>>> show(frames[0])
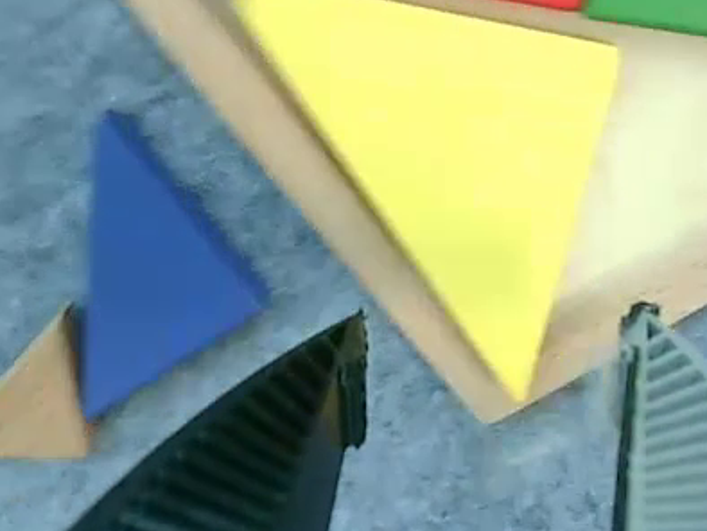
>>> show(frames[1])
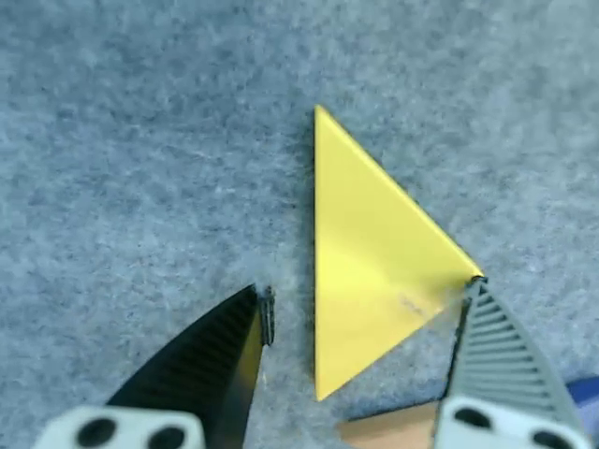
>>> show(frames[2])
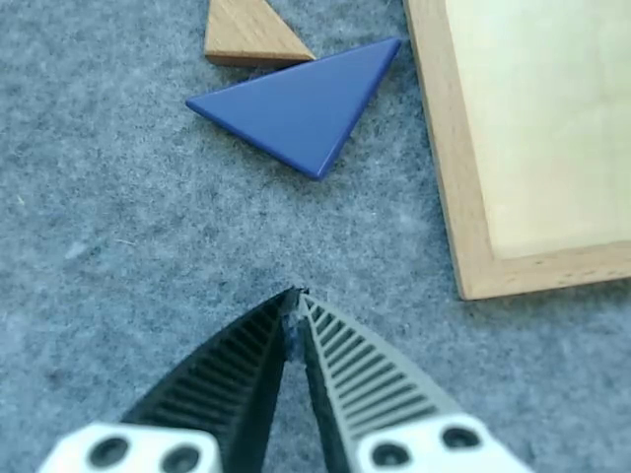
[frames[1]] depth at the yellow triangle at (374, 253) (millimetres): 116
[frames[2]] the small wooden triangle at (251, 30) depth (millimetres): 132
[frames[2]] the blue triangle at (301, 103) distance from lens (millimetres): 127
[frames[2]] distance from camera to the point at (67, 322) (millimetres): 140
